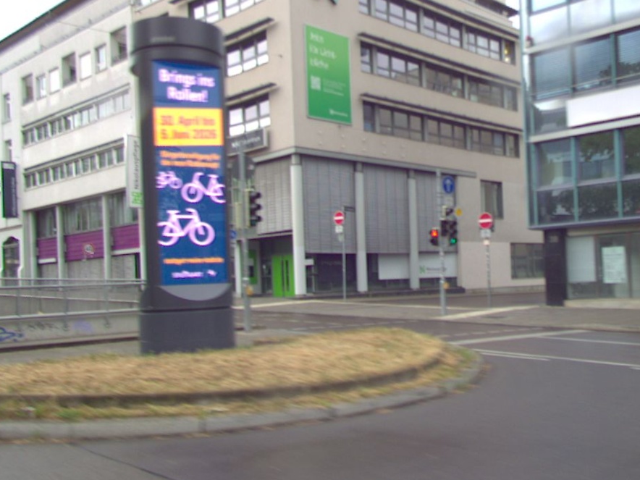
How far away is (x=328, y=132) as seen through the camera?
1398 inches

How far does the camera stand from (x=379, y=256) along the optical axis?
1511 inches

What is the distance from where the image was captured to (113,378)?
850cm

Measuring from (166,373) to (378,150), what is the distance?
30.2 metres

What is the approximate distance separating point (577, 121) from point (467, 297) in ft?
56.6

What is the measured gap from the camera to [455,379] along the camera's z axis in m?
9.46

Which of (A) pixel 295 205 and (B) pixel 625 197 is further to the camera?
(A) pixel 295 205

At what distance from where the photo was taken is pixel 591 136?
23.8m

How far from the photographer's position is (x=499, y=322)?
70.5 feet

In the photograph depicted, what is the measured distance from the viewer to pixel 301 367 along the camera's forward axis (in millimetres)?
9006

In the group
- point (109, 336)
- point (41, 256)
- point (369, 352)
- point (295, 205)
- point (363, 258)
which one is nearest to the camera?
point (369, 352)

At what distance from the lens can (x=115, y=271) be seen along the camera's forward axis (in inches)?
1860

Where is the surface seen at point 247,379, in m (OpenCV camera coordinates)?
(-0.84, 1.59, 8.51)

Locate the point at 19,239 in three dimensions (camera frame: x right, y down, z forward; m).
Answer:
(-21.90, 0.03, 55.39)

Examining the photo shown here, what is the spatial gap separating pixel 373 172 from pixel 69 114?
22789 mm

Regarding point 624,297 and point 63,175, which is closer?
point 624,297

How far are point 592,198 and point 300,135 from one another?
15.0m

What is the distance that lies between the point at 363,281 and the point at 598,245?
14.6 metres

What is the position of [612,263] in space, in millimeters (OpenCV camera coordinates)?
(9925, 768, 23680)

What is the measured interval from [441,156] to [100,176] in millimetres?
21324

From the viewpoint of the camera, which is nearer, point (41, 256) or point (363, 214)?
point (363, 214)

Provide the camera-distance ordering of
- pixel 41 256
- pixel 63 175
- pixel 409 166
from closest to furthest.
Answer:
1. pixel 409 166
2. pixel 63 175
3. pixel 41 256

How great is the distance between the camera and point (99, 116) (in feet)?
156
